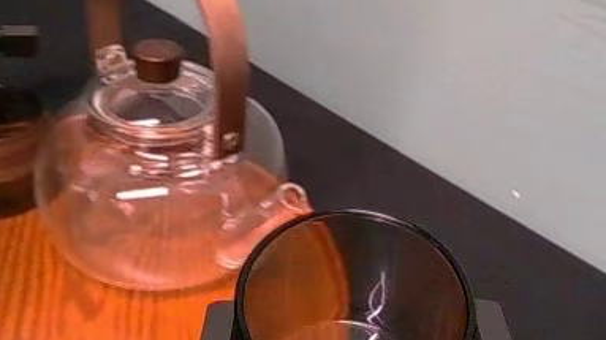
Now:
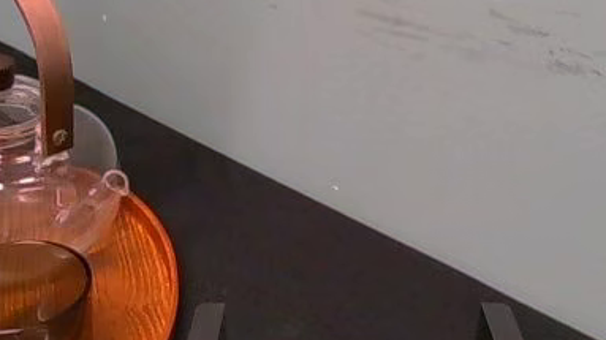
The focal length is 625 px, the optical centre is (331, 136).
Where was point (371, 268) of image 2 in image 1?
[562, 298]
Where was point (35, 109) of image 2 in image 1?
[202, 100]
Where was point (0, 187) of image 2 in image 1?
[167, 191]
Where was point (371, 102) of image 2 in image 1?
[573, 102]
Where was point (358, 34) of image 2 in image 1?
[565, 20]
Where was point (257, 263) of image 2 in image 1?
hidden
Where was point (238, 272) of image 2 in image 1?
hidden
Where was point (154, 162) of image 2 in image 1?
[313, 149]
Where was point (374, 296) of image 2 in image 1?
[569, 337]
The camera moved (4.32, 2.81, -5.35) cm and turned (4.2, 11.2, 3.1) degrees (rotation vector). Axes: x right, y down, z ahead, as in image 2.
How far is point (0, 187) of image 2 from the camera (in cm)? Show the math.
Match in image 1: (167, 191)
Lens distortion: small
With the camera's turn undone = (167, 191) rotated by (-4.2, -11.2, -3.1) degrees = (30, 257)
Disparity in y = 257 - 187 = 70 px
Pixels from centre = 257 - 136 = 121 px
Depth = (focal length * move down - pixels from centre * move ahead) / disparity = (625 * 2.81 - 121 * (-5.35)) / 70 = (1756.25 - (-647.35)) / 70 = 2403.6 / 70 = 34.3 cm
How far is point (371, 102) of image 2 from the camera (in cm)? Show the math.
Match in image 1: (573, 102)
Lens distortion: small
With the camera's turn undone = (573, 102) rotated by (-4.2, -11.2, -3.1) degrees = (440, 139)
Disparity in x = 440 - 371 = 69 px
Pixels from centre = 440 - 331 = 109 px
Depth = (focal length * move right - pixels from centre * move ahead) / disparity = (625 * 4.32 - 109 * (-5.35)) / 69 = (2700 - (-583.15)) / 69 = 3283.15 / 69 = 47.6 cm
